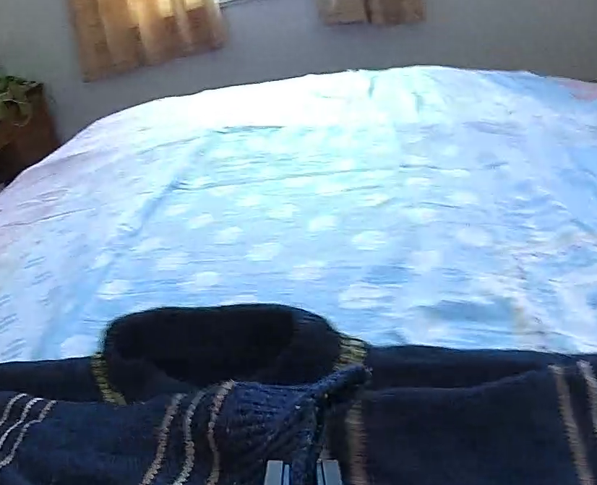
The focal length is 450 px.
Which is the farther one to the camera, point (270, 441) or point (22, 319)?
point (22, 319)

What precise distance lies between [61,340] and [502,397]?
0.32 m

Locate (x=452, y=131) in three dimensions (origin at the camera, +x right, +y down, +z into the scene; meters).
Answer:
(0.205, -0.159, 0.573)

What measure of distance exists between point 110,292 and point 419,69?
37.17 inches

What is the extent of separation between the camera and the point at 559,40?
1548mm

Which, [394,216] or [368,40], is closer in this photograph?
[394,216]

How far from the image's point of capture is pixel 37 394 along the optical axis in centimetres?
25.1

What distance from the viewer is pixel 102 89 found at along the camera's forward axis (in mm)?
1995

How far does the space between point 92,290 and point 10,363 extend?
0.356 feet

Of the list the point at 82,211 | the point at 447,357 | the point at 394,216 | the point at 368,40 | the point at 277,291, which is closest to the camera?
the point at 447,357

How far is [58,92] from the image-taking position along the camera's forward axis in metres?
2.02

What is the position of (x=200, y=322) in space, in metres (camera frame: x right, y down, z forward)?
(-0.056, 0.045, 0.248)

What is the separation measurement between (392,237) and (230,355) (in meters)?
0.18

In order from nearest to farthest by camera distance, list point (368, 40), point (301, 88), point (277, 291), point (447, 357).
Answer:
1. point (447, 357)
2. point (277, 291)
3. point (301, 88)
4. point (368, 40)

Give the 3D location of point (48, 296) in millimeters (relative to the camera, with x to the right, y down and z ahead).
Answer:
(-244, 40, 386)

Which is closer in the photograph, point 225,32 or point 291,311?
point 291,311

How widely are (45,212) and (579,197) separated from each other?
69.8 cm

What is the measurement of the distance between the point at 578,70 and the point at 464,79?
46.56 inches

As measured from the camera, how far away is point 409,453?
0.18m

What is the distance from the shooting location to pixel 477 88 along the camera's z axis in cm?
80.4

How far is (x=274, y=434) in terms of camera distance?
139 millimetres

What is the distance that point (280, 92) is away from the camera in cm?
93.9

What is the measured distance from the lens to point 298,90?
3.070 ft
